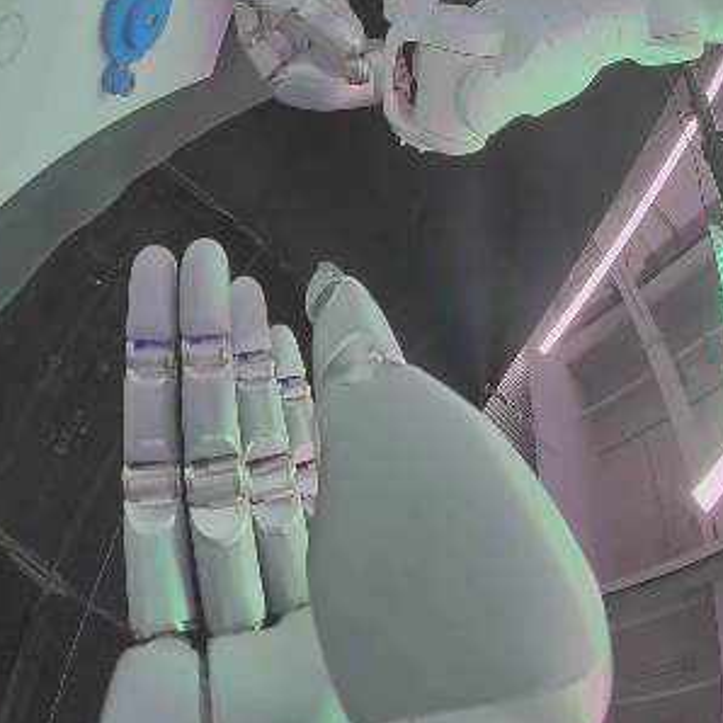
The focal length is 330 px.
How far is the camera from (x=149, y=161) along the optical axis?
29.6cm

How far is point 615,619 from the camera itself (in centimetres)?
124.0

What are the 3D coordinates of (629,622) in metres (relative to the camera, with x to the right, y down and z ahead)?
(1.461, 1.106, 1.171)

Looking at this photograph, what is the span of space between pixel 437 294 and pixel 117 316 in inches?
39.06

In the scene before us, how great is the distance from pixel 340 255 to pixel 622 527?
8.312 ft

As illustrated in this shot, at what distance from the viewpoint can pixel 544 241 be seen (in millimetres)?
1103

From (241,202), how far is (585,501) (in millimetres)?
2537

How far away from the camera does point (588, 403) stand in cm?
249.6

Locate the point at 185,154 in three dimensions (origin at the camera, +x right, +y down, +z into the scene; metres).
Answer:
(-0.520, -0.500, 0.834)

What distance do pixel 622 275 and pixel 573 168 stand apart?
6.310ft

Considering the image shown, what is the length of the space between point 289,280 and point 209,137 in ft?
1.429

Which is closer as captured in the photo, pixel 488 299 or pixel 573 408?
pixel 488 299

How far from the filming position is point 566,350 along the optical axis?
2.718 meters

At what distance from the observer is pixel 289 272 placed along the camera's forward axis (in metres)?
1.049

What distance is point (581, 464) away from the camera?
210.1cm

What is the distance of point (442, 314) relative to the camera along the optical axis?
1190mm

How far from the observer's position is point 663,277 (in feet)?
6.998

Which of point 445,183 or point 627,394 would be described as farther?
point 627,394

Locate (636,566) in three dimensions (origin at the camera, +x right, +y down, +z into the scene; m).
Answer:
(1.967, 1.129, 1.630)

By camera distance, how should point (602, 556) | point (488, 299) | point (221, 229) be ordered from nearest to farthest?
point (221, 229), point (488, 299), point (602, 556)

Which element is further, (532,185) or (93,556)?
(532,185)

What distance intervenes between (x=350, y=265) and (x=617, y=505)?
2503 millimetres

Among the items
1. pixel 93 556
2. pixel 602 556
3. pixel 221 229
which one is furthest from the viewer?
pixel 602 556
